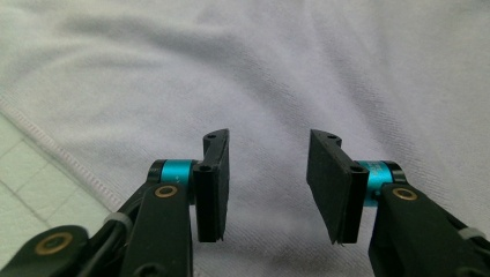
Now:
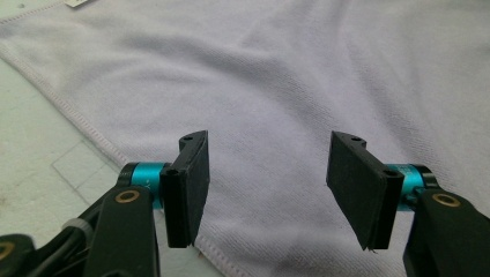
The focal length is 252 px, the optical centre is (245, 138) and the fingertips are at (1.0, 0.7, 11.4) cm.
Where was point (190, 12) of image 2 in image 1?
out of view
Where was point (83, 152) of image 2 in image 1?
[24, 152]
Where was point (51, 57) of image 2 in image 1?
out of view
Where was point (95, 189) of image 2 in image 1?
[37, 192]
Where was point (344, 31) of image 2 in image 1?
out of view
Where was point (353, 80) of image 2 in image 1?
[317, 52]
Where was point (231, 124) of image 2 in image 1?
[184, 108]
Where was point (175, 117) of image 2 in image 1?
[123, 105]
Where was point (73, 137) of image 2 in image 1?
[12, 136]
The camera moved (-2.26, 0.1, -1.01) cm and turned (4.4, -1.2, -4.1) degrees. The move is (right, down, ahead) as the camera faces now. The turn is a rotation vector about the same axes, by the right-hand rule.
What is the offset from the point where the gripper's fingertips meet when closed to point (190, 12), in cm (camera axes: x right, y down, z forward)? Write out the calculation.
In image 1: out of view, so can't triangulate
Depth by eye ≈ 22.0 cm
Right of the camera ≈ -4.9 cm
Down from the camera ≈ -11.2 cm
From the fingertips = (right, down, depth) − fingertips = (-4.9, -11.2, 22.0) − (1.0, 0.7, 11.4) = (-5.9, -11.9, 10.6) cm
Between the fingers? no
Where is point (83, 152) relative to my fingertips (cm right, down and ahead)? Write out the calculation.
In image 1: (24, 152)
Lens distortion: small
Corrected for the turn = (24, 152) rotated by (-4.4, 1.2, 4.1) degrees = (31, 156)
Parallax in x = 31 − 83 = -52 px
Pixels from centre = 31 − 245 = -214 px
Depth = (focal length × move right − pixels from centre × move ahead) ÷ parallax = (252 × (-2.26) − (-214) × (-1.01)) ÷ (-52) = (-569.52 − 216.14) ÷ (-52) = -785.66 ÷ (-52) = 15.1 cm
Right of the camera = (x − centre x) × depth ÷ focal length = (83 − 245) × 15.1 ÷ 252 = -9.7 cm
Down from the camera = (y − centre y) × depth ÷ focal length = (152 − 138) × 15.1 ÷ 252 = 0.8 cm
From the fingertips = (right, down, depth) − fingertips = (-9.7, 0.8, 15.1) − (1.0, 0.7, 11.4) = (-10.7, 0.1, 3.7) cm
Between the fingers? no
